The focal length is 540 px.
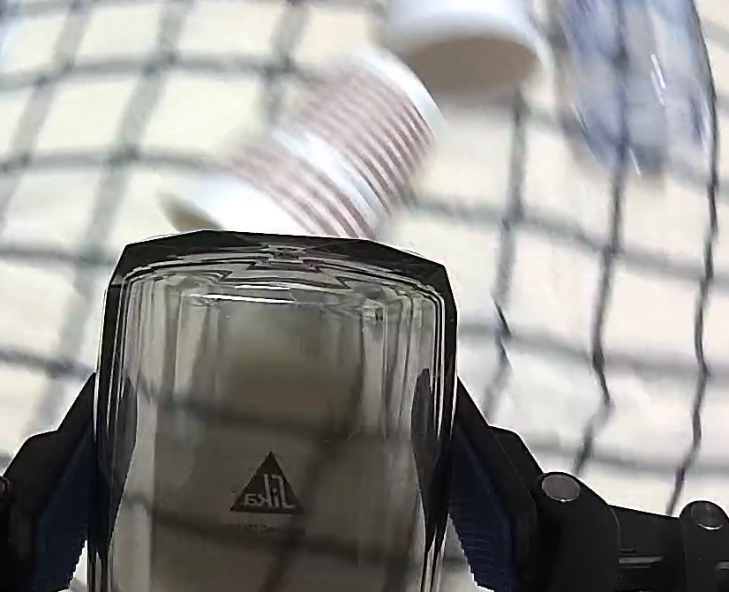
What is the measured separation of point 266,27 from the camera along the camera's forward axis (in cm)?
24.1

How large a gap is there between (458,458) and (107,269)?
0.598 feet

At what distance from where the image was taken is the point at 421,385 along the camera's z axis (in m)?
0.089

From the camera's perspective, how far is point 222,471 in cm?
7.9

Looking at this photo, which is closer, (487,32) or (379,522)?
(379,522)

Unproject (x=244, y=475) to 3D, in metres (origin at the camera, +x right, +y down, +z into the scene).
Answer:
(-0.018, 0.028, 0.080)

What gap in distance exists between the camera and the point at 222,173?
0.547 ft

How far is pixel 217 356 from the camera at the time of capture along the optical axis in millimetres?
81

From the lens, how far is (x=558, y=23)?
25.2cm

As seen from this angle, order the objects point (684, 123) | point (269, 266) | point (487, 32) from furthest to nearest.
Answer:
point (684, 123) → point (487, 32) → point (269, 266)

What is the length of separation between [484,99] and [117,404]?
0.660 feet

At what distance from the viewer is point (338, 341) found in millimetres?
85

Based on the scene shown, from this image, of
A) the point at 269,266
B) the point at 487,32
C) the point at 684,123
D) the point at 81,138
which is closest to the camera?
the point at 269,266

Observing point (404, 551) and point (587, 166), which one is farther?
point (587, 166)

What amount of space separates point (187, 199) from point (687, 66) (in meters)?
0.208

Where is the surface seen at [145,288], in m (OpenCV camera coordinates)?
(-0.034, -0.001, 0.081)

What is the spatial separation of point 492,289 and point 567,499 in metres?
0.156

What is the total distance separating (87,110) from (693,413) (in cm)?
32.7

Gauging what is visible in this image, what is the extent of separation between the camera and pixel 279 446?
81mm

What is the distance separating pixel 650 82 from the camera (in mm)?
192

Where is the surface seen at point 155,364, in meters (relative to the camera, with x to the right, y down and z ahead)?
(-0.032, 0.011, 0.080)

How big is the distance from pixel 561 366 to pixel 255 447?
0.575 feet
